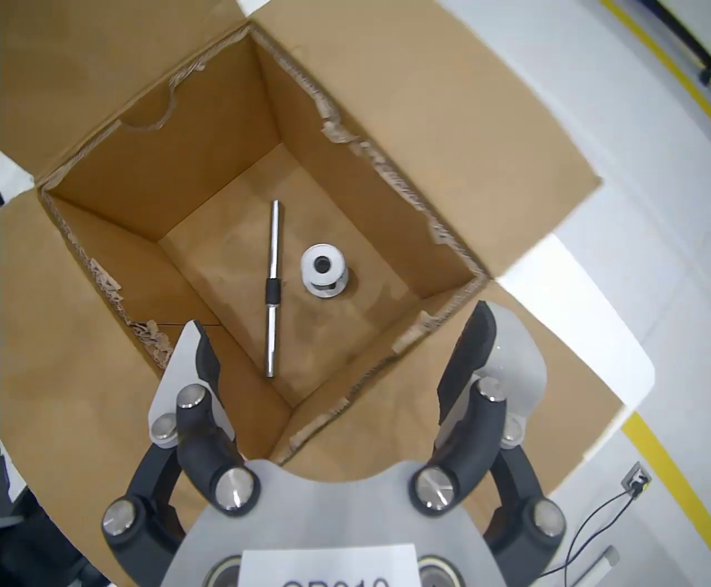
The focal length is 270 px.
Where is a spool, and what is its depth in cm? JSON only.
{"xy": [324, 272], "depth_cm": 29.5}
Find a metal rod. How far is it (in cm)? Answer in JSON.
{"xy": [275, 280], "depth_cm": 33.8}
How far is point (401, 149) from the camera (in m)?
0.205
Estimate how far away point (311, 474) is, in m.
0.183
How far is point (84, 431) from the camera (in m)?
0.174
